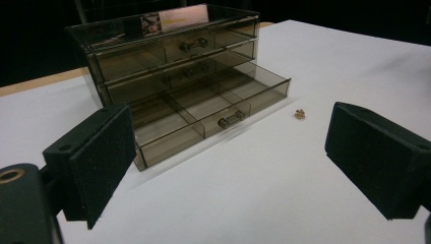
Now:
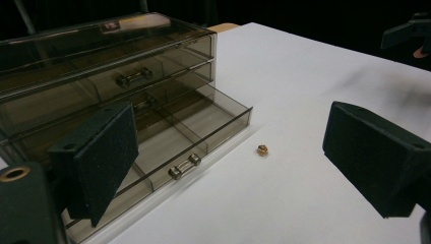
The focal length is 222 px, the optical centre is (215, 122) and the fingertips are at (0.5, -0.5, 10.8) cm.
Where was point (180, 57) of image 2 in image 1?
[228, 35]
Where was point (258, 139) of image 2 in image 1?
[296, 107]
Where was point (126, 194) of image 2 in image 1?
[184, 138]
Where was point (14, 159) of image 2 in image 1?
[108, 100]
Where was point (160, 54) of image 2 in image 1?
[213, 28]
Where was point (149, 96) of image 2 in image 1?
[202, 64]
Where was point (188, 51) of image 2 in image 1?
[234, 33]
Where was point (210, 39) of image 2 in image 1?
[255, 22]
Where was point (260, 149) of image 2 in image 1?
[298, 113]
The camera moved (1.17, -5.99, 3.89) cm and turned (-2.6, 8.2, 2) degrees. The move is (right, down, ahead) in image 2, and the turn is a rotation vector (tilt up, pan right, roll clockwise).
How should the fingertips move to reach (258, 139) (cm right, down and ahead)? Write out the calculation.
Same point in image 1: (296, 107)
Lens distortion: small
Without the rotation = (296, 107) rotated by (2.6, -8.2, -2) degrees = (261, 95)
Disparity in y = 95 − 139 = -44 px
Pixels from centre = 95 − 122 = -27 px
Depth = (focal length × move down − pixels from centre × move ahead) / disparity = (222 × (-5.99) − (-27) × 3.89) / (-44) = (-1329.78 − (-105.03)) / (-44) = -1224.75 / (-44) = 27.8 cm
Right of the camera = (x − centre x) × depth / focal length = (258 − 215) × 27.8 / 222 = 5.4 cm
Down from the camera = (y − centre y) × depth / focal length = (139 − 122) × 27.8 / 222 = 2.1 cm
Offset = (right, down, depth) − fingertips = (5.4, 2.1, 27.8) − (0.5, -0.5, 10.8) = (4.9, 2.6, 17.0) cm
If I closed now, would that point be between the fingertips? no
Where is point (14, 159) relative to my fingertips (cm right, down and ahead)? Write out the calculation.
Same point in image 1: (108, 100)
Lens distortion: small
Without the rotation = (108, 100) rotated by (2.6, -8.2, -2) degrees = (64, 92)
Disparity in y = 92 − 159 = -67 px
Pixels from centre = 92 − 122 = -30 px
Depth = (focal length × move down − pixels from centre × move ahead) / disparity = (222 × (-5.99) − (-30) × 3.89) / (-67) = (-1329.78 − (-116.7)) / (-67) = -1213.08 / (-67) = 18.1 cm
Right of the camera ≈ -16.6 cm
Down from the camera ≈ 3.1 cm
Offset = (right, down, depth) − fingertips = (-16.6, 3.1, 18.1) − (0.5, -0.5, 10.8) = (-17.1, 3.6, 7.3) cm
If I closed now, would that point be between the fingertips? no
